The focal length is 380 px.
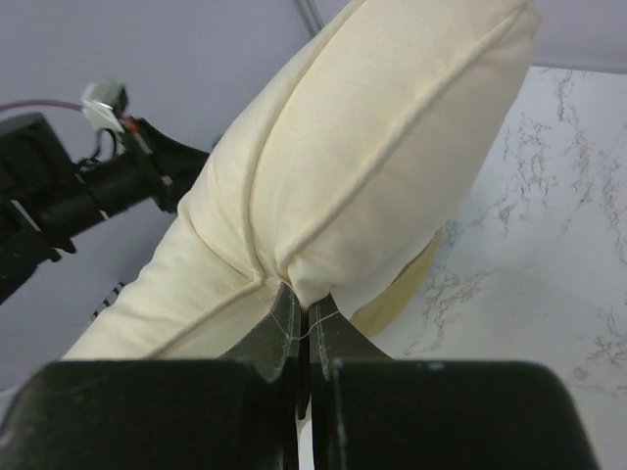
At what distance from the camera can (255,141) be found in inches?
5.36

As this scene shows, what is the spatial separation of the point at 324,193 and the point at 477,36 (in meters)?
0.07

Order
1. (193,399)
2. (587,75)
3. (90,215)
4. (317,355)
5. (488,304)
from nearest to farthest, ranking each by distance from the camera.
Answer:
(193,399) → (317,355) → (90,215) → (488,304) → (587,75)

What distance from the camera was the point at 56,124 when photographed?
616 mm

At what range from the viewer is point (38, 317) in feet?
2.34

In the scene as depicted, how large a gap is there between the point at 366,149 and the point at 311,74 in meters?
0.04

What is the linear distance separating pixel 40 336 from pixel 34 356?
1.79 inches

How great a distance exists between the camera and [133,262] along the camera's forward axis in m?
0.81

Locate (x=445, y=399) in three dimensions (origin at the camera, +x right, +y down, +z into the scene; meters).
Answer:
(0.011, 0.014, 0.032)

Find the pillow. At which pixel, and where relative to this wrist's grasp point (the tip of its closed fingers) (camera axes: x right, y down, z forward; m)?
(362, 167), offset (0.018, -0.042, -0.027)

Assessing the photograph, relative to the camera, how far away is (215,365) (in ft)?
0.11

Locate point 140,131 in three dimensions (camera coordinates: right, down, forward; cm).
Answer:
(-18.1, -11.1, 40.4)

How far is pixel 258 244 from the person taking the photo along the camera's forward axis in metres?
0.14

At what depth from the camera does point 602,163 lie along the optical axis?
1.620 ft

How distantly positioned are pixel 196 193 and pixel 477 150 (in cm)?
11.4

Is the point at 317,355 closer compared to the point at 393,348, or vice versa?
the point at 317,355

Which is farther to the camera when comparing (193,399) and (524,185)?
(524,185)

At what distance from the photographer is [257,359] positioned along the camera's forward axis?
0.08m
